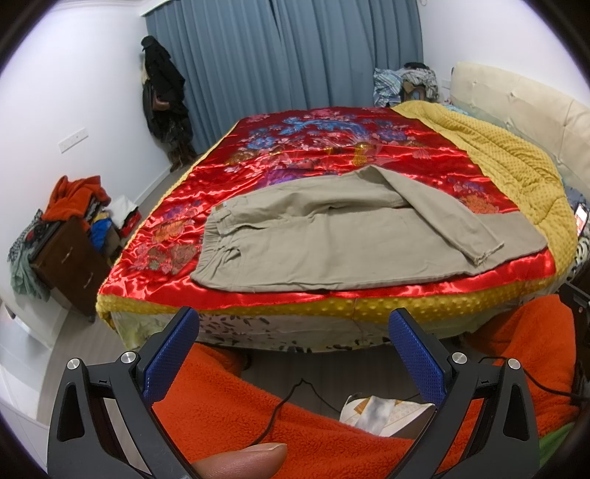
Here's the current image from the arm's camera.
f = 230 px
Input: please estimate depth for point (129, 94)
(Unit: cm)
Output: 149.7 cm
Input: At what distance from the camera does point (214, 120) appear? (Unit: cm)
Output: 239.1 cm
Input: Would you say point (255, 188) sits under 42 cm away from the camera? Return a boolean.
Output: false
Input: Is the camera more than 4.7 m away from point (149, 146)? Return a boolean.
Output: false
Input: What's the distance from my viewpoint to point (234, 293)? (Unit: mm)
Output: 384 mm
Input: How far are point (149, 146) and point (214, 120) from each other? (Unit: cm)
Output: 85.7 cm
